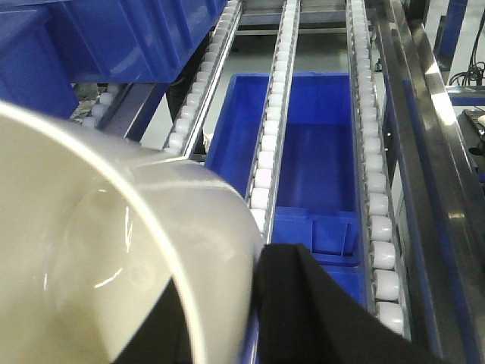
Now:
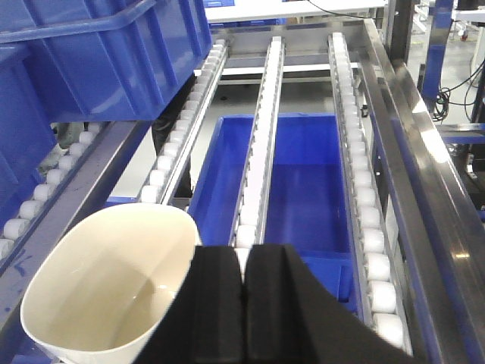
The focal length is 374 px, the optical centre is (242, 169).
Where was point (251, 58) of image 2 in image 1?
[266, 14]
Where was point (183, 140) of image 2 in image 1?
[199, 103]
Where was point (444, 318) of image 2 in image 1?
[437, 276]
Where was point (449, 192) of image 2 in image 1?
[454, 161]
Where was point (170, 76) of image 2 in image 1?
[185, 35]
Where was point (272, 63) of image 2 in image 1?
[287, 22]
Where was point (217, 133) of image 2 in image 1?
[231, 92]
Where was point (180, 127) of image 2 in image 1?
[196, 90]
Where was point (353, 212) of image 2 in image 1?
[361, 177]
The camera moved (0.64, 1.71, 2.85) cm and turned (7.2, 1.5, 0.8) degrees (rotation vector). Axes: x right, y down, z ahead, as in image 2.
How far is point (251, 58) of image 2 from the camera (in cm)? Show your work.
Same point in image 1: (266, 14)
Lens distortion: small
Corrected for the turn = (266, 14) rotated by (-7.2, -1.5, -0.8) degrees = (254, 67)
Disparity in y = 67 - 58 = 9 px, too small to triangulate
Depth: about 97.9 cm
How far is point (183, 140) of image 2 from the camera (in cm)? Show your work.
Same point in image 1: (199, 103)
Lens distortion: small
Corrected for the turn = (199, 103) rotated by (-7.2, -1.5, -0.8) degrees = (189, 151)
Disparity in y = 151 - 140 = 11 px
Pixels from centre = 151 - 169 = -18 px
Depth = (focal length * move down - pixels from centre * move ahead) / disparity = (374 * 1.71 - (-18) * 2.85) / 11 = (639.54 - (-51.3)) / 11 = 690.84 / 11 = 62.8 cm
